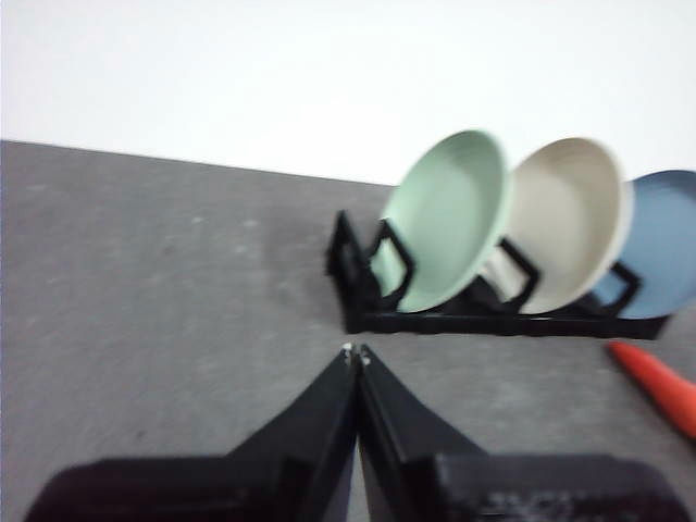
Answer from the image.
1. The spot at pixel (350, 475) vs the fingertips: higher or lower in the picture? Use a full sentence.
The spot at pixel (350, 475) is lower in the picture.
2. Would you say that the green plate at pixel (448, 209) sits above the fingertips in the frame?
Yes.
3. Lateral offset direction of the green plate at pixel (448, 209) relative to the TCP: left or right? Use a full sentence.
Relative to my fingers, the green plate is on my right.
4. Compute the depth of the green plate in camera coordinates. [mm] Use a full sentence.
Relative to the camera, the green plate sits at a depth of 533 mm.
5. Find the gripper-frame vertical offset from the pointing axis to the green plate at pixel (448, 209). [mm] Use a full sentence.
The up/down offset of the green plate at pixel (448, 209) from the tool axis, in the gripper's frame, is 62 mm down.
